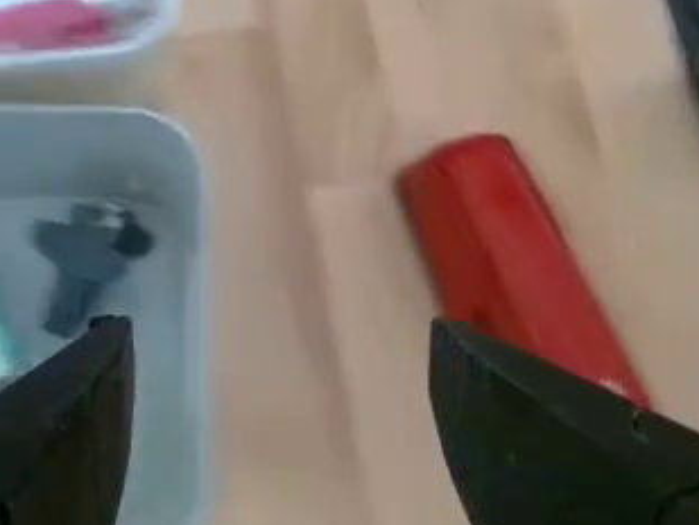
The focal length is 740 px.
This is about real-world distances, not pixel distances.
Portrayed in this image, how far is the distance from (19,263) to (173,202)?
6.9 centimetres

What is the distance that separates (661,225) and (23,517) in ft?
1.129

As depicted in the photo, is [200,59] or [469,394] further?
[200,59]

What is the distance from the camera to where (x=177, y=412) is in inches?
11.13

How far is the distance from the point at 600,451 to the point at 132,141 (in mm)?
201

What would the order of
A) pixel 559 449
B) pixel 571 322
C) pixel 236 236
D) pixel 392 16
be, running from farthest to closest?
pixel 392 16, pixel 236 236, pixel 571 322, pixel 559 449

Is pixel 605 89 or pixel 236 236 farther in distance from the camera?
pixel 605 89

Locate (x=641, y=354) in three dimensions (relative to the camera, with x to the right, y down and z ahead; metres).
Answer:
(0.123, 0.039, 0.343)

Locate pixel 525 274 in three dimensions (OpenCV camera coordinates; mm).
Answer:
(61, 4, 277)

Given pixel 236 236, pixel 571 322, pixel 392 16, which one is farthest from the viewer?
pixel 392 16

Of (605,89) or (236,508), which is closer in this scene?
(236,508)

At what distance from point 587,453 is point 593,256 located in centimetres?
28.7

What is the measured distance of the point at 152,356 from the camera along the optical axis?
0.285 m

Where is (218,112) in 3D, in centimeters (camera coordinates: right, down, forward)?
(-5.8, -6.6, 31.4)

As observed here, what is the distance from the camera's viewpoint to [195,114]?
31.1 cm

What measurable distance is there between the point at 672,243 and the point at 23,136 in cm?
28.4

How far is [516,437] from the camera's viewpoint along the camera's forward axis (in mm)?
85

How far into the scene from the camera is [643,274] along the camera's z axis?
0.351 metres

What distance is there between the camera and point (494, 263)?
279 mm

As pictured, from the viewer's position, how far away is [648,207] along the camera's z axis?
0.359m

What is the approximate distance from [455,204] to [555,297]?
49 mm

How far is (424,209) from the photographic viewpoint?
30.7cm

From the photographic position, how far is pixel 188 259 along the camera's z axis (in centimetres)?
29.4
